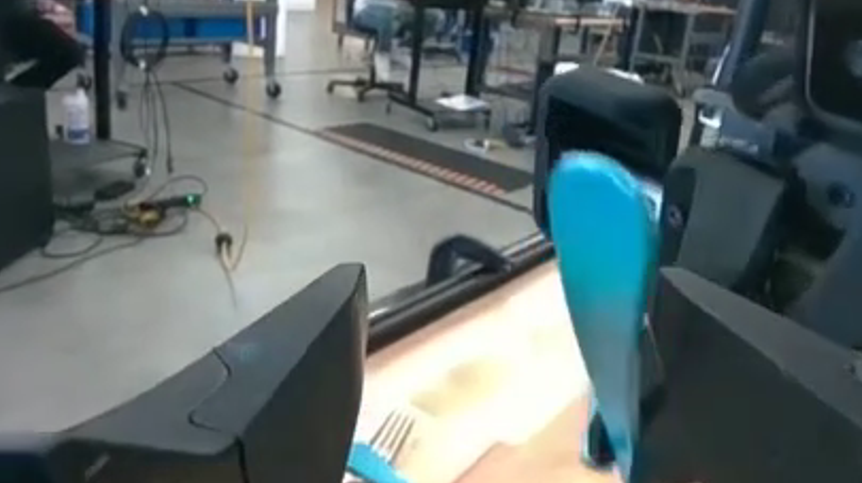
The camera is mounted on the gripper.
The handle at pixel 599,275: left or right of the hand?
right
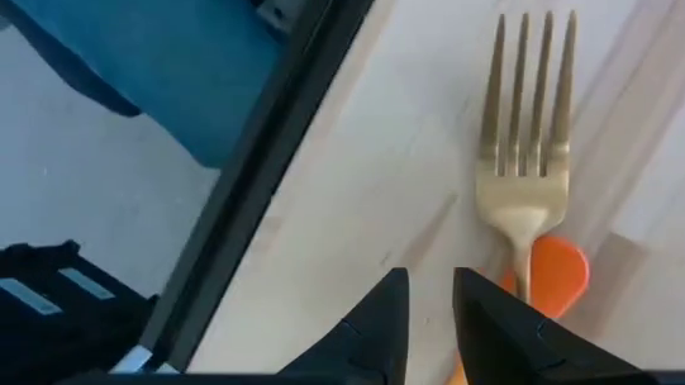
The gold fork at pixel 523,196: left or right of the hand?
right
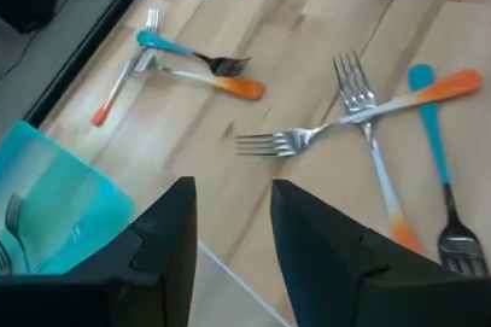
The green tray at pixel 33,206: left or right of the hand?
left
